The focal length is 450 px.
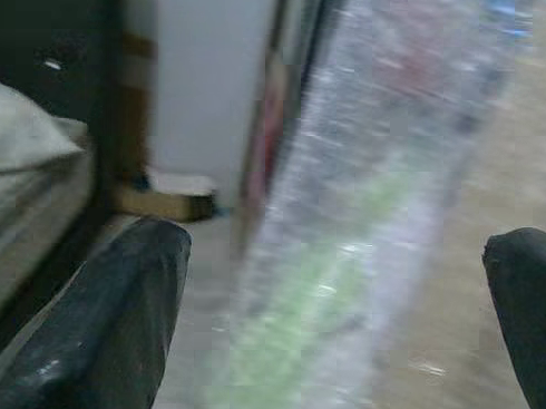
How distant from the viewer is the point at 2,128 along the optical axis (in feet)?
3.135

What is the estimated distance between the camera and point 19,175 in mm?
976

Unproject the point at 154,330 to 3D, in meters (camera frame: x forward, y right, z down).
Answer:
(0.079, -0.020, 0.022)

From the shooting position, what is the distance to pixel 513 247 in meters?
0.087

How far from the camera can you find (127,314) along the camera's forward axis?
68mm

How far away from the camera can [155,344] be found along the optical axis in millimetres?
81

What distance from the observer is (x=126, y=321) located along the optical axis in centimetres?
6.7

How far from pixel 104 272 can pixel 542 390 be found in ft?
0.252

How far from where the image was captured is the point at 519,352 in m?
0.083

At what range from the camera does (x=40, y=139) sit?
0.999 meters

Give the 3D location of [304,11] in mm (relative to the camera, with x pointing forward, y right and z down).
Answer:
(901, 64, -378)

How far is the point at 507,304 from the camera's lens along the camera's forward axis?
89 millimetres

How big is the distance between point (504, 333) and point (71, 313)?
8.3cm

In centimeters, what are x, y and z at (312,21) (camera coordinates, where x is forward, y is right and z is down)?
(87.4, 7.7, -34.8)
